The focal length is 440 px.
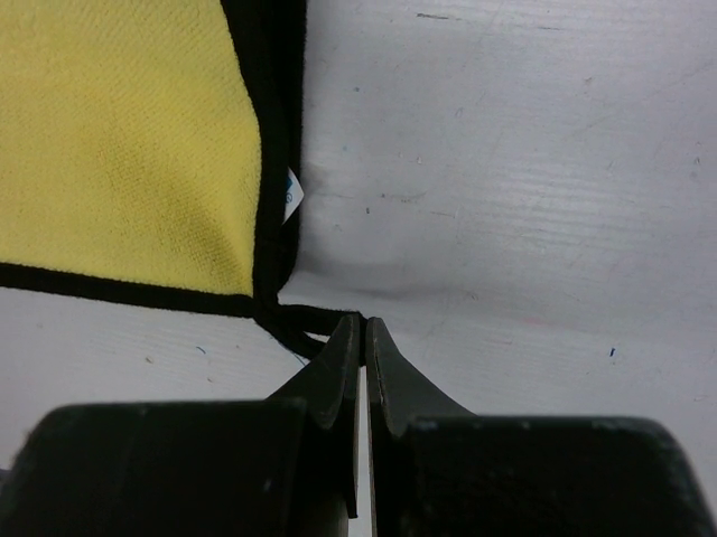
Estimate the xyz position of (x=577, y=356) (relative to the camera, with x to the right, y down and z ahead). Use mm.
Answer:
(86, 33, 179)

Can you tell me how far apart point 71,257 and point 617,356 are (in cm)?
23.7

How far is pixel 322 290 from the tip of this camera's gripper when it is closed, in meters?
0.041

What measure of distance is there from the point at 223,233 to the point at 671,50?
0.537ft

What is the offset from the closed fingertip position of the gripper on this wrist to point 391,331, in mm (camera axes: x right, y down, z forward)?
(12, 6, 38)

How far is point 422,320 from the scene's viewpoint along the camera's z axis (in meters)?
0.183

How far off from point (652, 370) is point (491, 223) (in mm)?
93

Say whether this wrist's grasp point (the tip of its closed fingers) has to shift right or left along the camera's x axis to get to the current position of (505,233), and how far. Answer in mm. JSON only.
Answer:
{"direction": "right", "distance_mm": 52}

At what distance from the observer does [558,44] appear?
13.2cm

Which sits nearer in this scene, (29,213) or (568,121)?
(568,121)

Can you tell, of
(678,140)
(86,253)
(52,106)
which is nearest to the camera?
(678,140)

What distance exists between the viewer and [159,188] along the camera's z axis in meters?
0.173

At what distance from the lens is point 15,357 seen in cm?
23.1

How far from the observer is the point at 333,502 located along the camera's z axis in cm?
6.1

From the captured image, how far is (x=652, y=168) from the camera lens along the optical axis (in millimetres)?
144

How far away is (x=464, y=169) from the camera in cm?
15.3

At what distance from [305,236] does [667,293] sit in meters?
0.138

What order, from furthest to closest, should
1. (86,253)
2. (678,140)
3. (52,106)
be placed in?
(86,253)
(52,106)
(678,140)

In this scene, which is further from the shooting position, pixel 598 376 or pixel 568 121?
pixel 598 376

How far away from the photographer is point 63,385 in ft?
0.772

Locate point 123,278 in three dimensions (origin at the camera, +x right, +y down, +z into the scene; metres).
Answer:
(-0.108, 0.001, 0.194)

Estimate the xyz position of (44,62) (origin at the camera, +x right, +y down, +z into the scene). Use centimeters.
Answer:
(-11.8, -7.8, 15.9)

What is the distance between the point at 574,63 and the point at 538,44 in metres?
0.013

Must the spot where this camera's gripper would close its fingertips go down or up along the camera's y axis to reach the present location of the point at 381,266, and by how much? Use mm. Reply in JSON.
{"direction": "up", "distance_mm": 21}

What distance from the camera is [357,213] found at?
0.546 feet
